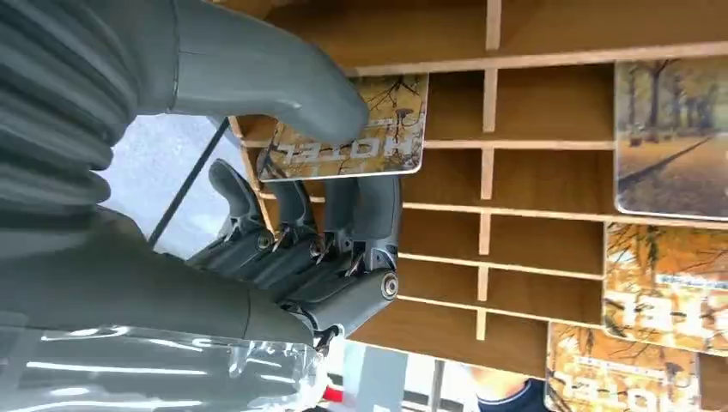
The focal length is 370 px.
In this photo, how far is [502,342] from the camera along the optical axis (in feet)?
0.73

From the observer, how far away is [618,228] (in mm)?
170

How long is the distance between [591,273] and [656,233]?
32 mm

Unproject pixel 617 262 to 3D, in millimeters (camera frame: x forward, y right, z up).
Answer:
(167, 115, -24)

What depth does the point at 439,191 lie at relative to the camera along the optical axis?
18.1 centimetres

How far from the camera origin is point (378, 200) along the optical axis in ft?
0.48

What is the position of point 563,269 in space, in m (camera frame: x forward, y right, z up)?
(0.177, 0.095, -0.029)

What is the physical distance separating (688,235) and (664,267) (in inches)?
0.71

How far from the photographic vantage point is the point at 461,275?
0.22 meters

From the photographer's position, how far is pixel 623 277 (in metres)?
0.17

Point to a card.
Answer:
(365, 139)

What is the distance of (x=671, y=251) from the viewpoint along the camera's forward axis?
163mm

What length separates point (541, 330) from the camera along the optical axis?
0.727ft
